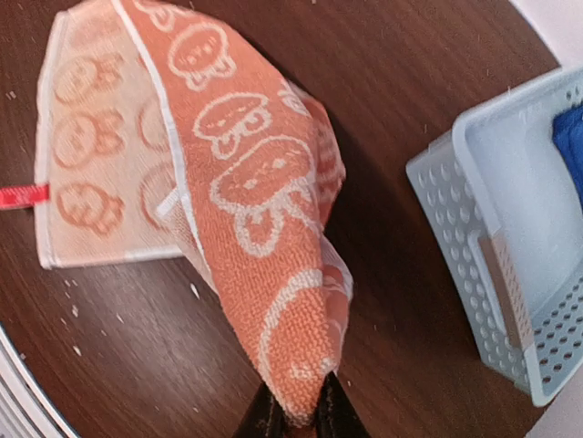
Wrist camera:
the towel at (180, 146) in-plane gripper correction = 7.6 centimetres to the left; 5.4 centimetres up
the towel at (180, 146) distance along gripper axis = 12.5 centimetres
